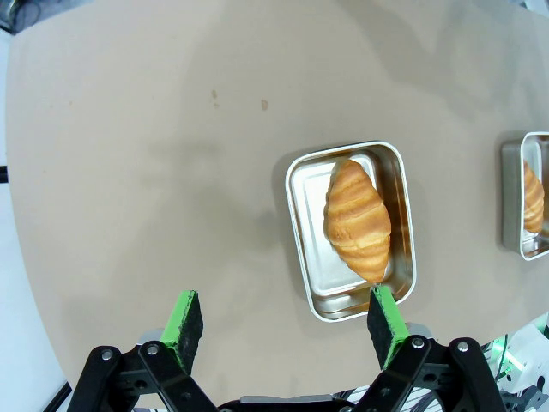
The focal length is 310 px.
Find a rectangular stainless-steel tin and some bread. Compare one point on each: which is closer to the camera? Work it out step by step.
Rectangular stainless-steel tin: at (530, 149), depth ≈ 37.1 cm
Bread: at (357, 219), depth ≈ 32.0 cm
Comparison: 32.0 < 37.1
Closer: bread
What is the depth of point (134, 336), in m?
0.368
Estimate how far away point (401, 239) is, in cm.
33.9
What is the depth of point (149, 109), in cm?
33.1
